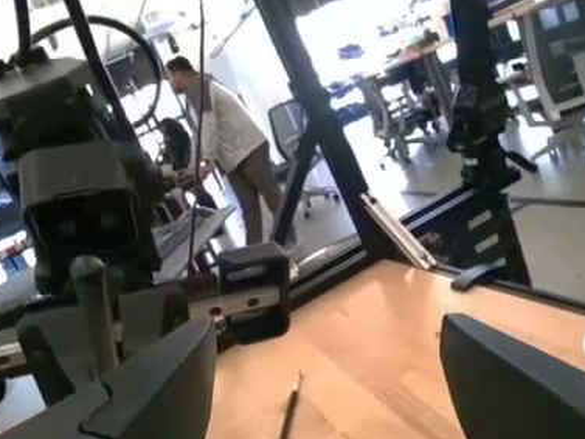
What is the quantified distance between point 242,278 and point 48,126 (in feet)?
0.42

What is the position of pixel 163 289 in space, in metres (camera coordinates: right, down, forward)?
(-0.060, 0.032, 0.229)

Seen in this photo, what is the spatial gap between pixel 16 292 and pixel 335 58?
14.520 feet

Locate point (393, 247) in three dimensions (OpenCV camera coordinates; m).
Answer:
(0.149, 0.042, 0.750)

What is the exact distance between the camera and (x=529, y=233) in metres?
2.62

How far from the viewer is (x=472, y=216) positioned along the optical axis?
81.1cm

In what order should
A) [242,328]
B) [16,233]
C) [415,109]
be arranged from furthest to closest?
[415,109], [16,233], [242,328]

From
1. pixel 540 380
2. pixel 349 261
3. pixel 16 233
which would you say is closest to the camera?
pixel 540 380

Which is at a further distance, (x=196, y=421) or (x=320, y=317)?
(x=320, y=317)

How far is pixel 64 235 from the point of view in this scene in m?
0.23

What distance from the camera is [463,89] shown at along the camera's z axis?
2.671 feet

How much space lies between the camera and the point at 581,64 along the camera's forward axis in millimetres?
3123

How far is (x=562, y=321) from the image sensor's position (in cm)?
44.5

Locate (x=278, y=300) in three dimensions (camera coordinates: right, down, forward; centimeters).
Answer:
(-0.8, 4.3, 26.7)

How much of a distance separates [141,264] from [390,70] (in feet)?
16.93

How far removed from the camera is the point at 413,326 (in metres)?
0.55

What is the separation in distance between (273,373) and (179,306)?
0.38 m

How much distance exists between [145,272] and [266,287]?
0.06 m

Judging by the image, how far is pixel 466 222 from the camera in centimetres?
80.8

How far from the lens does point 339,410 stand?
0.46 metres

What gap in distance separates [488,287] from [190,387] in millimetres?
529

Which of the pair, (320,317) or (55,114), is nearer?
(55,114)

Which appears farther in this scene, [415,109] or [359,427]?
[415,109]
